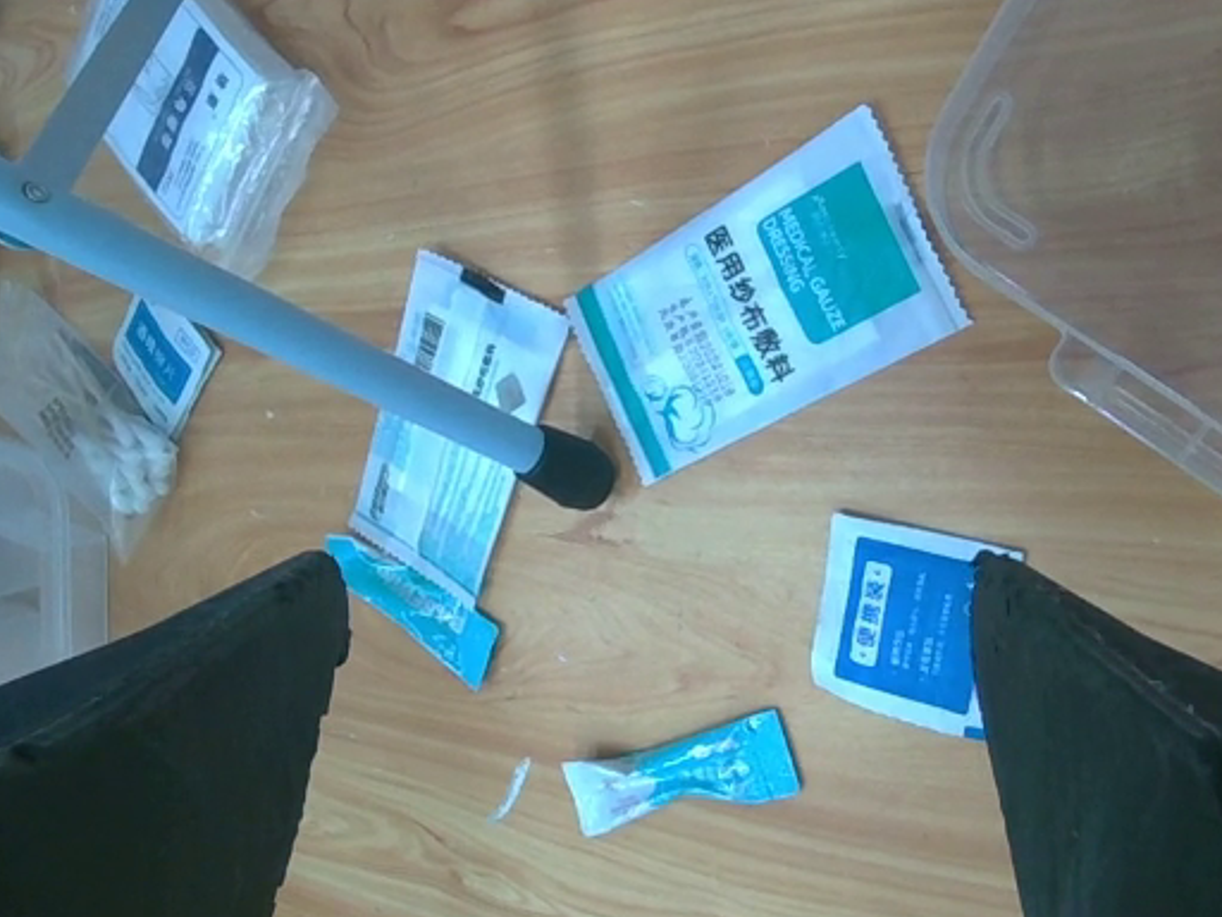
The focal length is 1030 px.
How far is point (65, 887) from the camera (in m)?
0.08
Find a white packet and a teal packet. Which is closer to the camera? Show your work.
White packet: pixel (791, 292), depth ~ 26.4 cm
Teal packet: pixel (729, 765), depth ~ 29.1 cm
Comparison: 26.4 < 29.1
Answer: white packet
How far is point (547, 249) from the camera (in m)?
0.30
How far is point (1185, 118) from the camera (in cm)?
21.8
